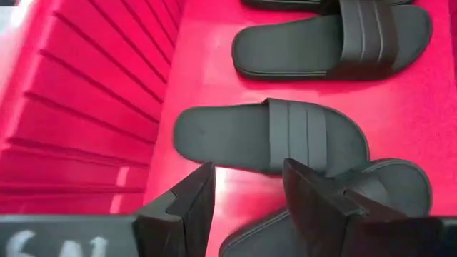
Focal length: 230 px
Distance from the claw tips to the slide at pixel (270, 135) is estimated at 146 mm.
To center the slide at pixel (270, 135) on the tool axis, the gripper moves 33 mm to the right and 35 mm down.
